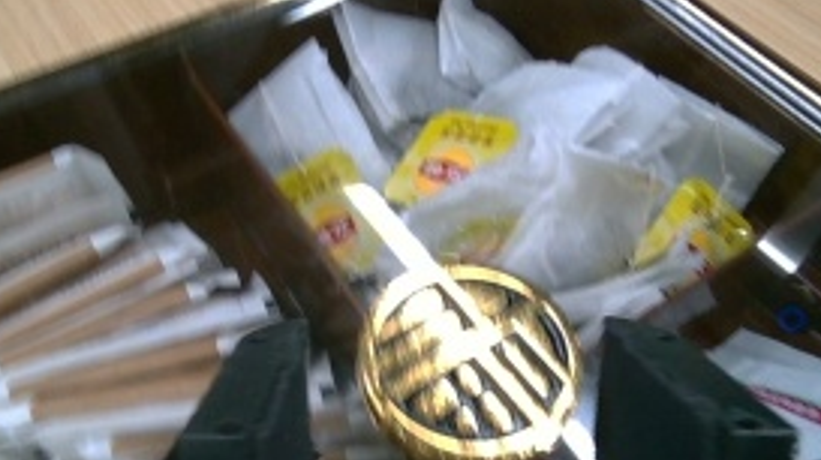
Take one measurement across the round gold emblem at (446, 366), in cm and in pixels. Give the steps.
True size ≈ 3.1 cm
Edge pixels: (359, 366), (578, 366)
Size in pixels = 578 - 359 = 219 px
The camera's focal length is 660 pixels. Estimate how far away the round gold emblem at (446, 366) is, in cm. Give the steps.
Depth = focal length · true size / size in pixels = 660 · 3.1 / 219 = 9.3 cm
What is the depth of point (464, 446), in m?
0.09
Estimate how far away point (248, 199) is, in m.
0.17
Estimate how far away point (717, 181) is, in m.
0.18
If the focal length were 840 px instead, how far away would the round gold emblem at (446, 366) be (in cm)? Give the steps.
Depth = focal length · true size / size in pixels = 840 · 3.1 / 219 = 11.9 cm
